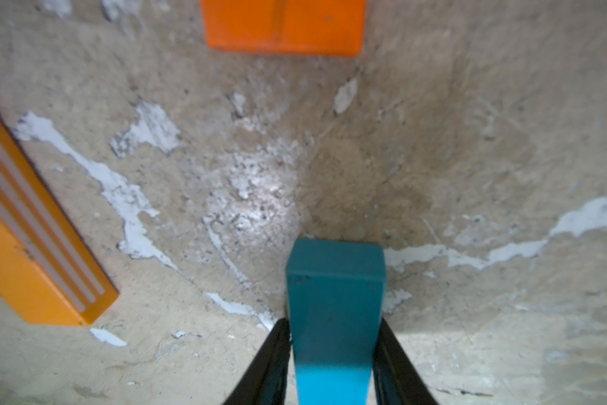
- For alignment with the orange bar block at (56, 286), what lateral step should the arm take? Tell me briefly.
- About 93 mm to the left, I think.
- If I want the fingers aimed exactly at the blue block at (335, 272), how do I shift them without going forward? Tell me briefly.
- Adjust 2 mm to the right and 40 mm up.
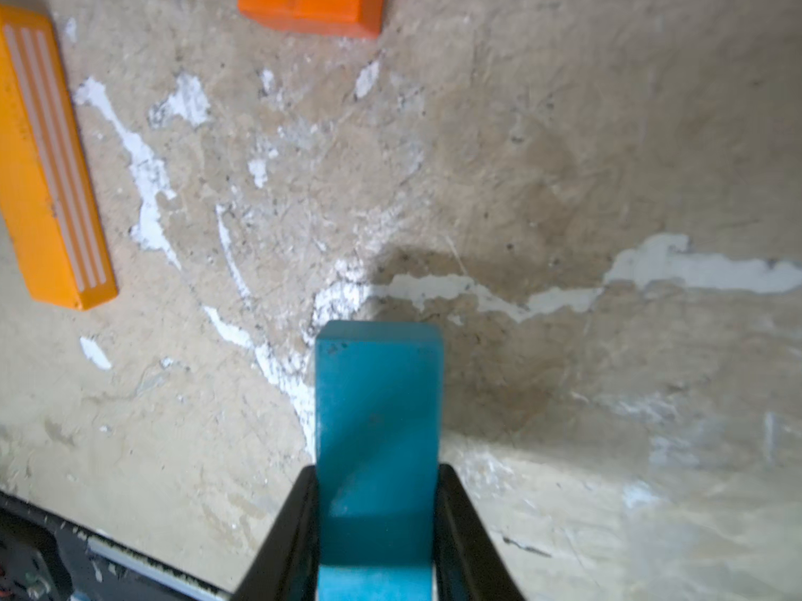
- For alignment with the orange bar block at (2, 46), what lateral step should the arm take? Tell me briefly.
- About 104 mm to the left, I think.
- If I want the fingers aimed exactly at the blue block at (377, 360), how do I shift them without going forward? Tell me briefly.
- Adjust 0 mm to the right and 37 mm up.
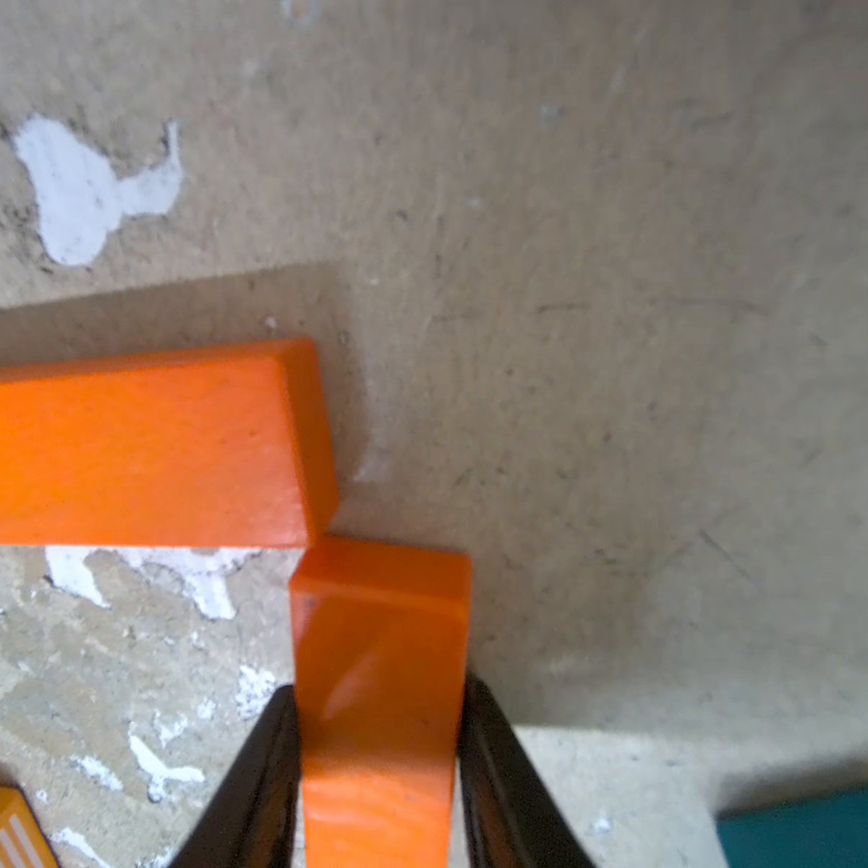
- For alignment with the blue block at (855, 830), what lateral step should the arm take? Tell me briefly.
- About 79 mm to the right, I think.
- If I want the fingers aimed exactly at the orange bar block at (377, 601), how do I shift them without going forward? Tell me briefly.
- Adjust 0 mm to the left and 32 mm up.
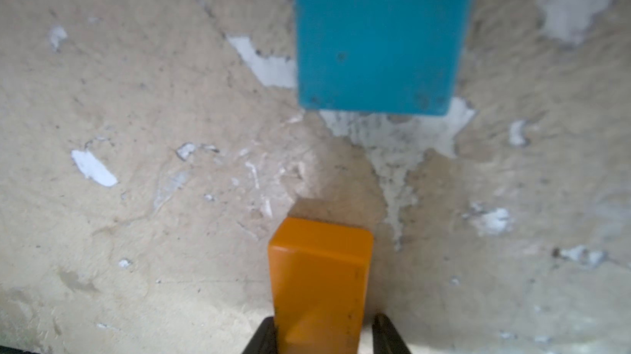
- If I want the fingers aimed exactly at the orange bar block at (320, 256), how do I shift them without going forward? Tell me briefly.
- Adjust 2 mm to the left and 40 mm up.
